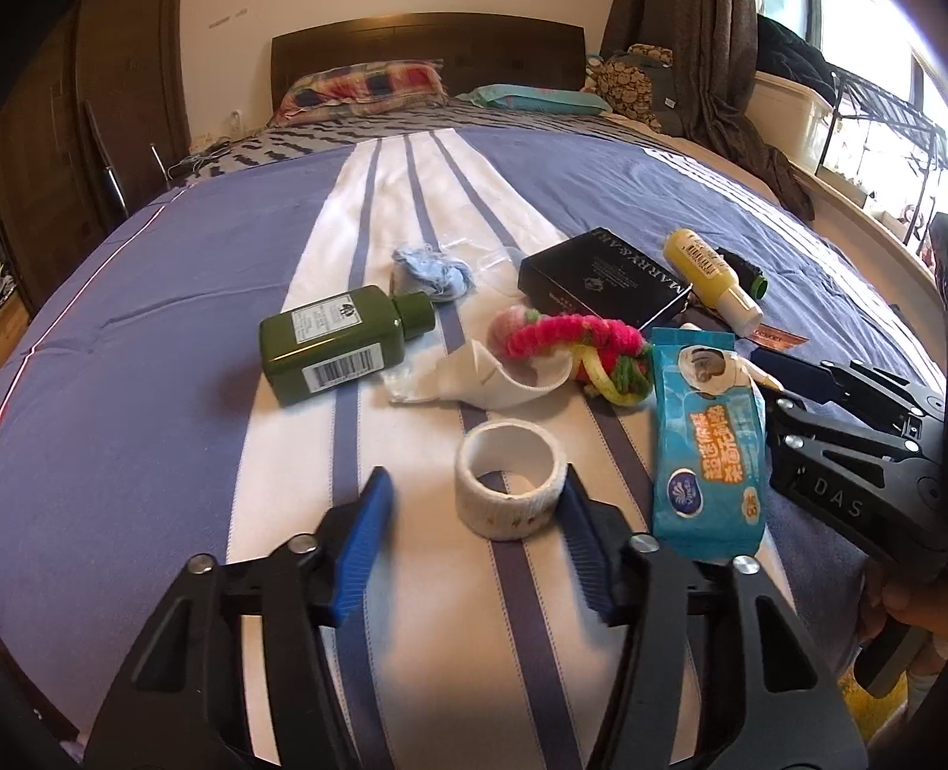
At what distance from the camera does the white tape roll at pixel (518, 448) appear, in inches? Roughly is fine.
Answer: ~5 in
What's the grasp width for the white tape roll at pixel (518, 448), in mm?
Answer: ~31 mm
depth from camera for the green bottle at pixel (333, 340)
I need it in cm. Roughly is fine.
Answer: ~14 cm
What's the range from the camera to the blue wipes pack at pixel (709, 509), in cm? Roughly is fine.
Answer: ~9 cm
